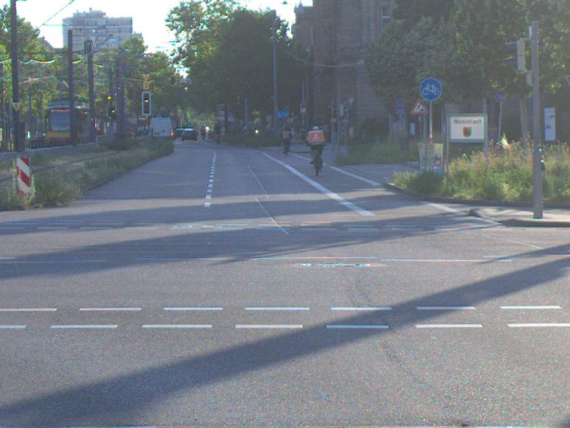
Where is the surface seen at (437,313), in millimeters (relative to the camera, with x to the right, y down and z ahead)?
(1272, 823, 19683)

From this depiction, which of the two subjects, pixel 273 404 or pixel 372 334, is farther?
pixel 372 334

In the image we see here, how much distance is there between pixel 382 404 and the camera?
43.5 feet

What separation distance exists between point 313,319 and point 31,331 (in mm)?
2446

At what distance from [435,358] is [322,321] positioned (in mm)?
2959

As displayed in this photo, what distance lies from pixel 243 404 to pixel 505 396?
1.57 m

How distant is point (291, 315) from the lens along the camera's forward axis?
1950cm

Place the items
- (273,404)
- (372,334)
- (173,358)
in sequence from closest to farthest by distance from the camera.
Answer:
(273,404)
(173,358)
(372,334)

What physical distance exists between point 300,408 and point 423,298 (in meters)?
8.07

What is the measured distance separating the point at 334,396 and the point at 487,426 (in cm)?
154

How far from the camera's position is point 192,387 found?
14.0 metres

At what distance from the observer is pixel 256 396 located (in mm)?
13592

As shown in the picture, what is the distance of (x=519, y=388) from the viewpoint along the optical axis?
14037mm

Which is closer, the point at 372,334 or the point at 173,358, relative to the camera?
the point at 173,358

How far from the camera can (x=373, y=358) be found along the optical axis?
1584cm

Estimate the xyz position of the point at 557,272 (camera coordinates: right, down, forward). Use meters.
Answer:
(2.89, 0.61, 24.92)

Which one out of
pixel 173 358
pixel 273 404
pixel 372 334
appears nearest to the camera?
pixel 273 404

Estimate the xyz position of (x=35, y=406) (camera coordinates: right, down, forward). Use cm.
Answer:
(-139, 106, 1316)

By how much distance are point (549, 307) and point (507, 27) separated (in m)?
50.1

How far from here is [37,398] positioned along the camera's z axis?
533 inches

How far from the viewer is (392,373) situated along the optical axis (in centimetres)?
1485

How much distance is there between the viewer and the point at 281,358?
15.8 meters
